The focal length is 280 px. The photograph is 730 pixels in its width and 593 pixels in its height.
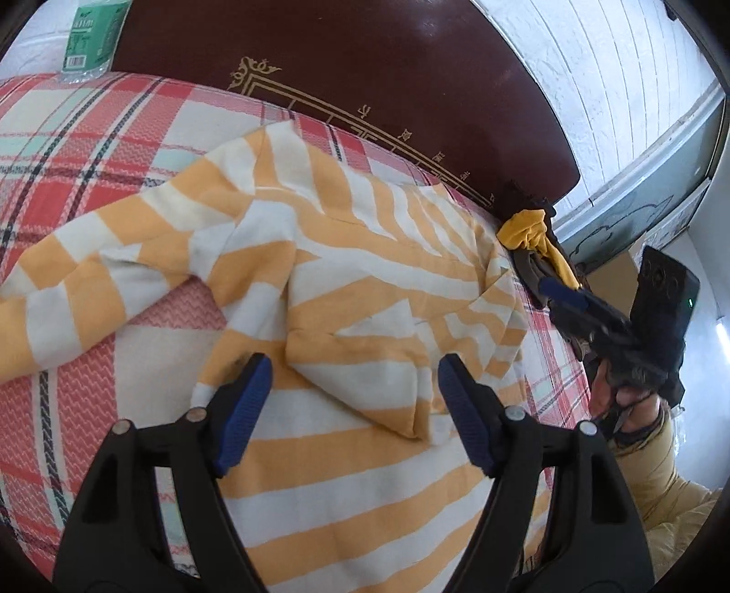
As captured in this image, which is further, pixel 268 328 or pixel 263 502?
pixel 268 328

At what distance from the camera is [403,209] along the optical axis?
0.254 meters

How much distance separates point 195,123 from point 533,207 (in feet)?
1.494

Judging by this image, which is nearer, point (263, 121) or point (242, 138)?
point (242, 138)

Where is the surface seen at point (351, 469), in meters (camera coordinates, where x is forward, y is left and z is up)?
(0.122, 0.002, -0.092)

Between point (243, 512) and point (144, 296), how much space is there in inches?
4.03

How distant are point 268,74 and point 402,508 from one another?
39.4 centimetres

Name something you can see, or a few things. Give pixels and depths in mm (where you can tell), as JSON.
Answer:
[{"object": "plaid bedsheet", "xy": [91, 151]}, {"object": "dark headboard", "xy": [365, 59], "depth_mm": 237}, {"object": "folded-in sleeve", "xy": [365, 356], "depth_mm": 143}, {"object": "yellow-and-brown garment", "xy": [534, 237], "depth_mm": 392}]

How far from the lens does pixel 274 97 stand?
0.838 ft

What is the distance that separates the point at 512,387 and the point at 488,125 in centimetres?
36.4

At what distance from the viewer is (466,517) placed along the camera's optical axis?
0.139 meters

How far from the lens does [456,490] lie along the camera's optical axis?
14.7 centimetres

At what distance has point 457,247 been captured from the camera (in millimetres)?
304

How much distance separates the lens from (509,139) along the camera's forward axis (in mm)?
363

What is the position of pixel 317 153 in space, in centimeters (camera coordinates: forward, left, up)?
(16.6, 2.4, 8.8)

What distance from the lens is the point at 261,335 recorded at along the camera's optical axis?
0.431ft

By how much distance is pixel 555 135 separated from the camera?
1.169 feet

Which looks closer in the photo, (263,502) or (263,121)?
(263,502)
